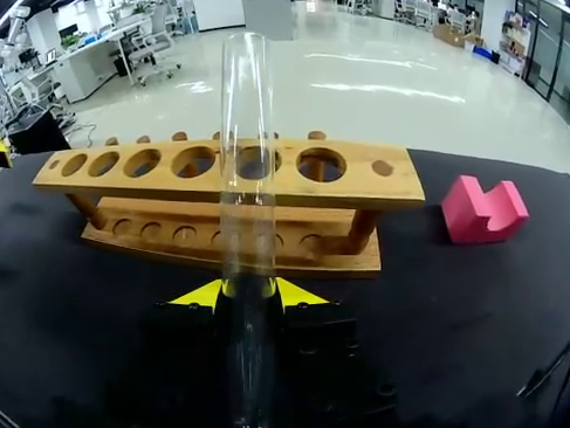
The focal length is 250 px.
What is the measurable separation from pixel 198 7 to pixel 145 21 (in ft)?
5.55

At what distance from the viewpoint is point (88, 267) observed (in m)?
0.16

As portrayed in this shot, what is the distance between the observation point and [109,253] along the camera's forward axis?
0.553 feet

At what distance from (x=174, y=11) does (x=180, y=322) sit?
5.56 m

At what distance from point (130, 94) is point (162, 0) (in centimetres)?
276.6

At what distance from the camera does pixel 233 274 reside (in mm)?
92

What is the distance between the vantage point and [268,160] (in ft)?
0.30

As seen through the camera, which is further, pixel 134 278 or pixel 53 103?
pixel 53 103

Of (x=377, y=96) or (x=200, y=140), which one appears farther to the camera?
(x=377, y=96)

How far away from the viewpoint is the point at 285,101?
187.9 centimetres

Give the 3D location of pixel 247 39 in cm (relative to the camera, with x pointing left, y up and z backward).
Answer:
(1.4, 7.4, -8.5)

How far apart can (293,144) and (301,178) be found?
22 mm

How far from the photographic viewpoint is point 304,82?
2.09 metres

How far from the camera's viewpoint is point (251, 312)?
0.09 meters

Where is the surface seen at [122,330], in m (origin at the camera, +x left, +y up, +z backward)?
(0.110, -0.086, -0.133)

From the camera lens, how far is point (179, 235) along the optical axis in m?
0.17

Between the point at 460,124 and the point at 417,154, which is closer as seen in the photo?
the point at 417,154
